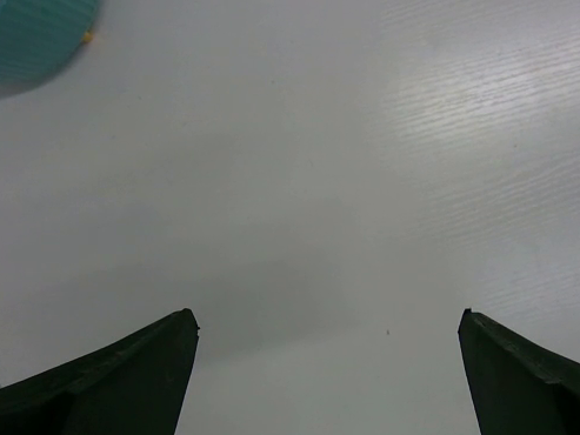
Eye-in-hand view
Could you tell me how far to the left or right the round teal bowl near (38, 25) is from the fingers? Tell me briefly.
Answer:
Around 5.9 in to the left.
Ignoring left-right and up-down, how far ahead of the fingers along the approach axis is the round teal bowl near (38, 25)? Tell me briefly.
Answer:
Approximately 6.4 in.
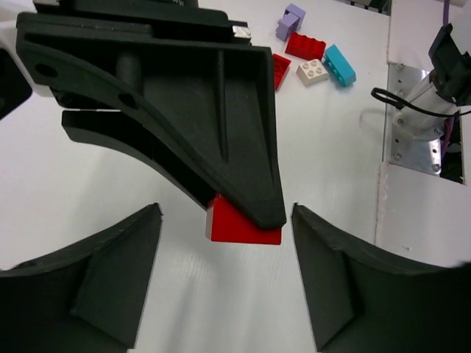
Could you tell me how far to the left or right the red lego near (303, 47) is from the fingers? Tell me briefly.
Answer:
Around 4.7 in to the right.
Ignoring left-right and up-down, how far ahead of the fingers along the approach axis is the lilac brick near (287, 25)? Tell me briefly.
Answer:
Approximately 16.5 in.
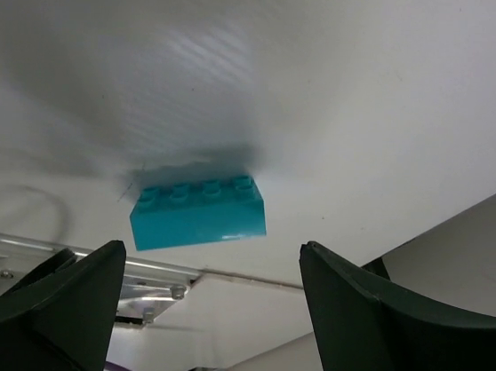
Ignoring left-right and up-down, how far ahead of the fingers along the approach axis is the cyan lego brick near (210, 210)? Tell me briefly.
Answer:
Approximately 0.8 in.
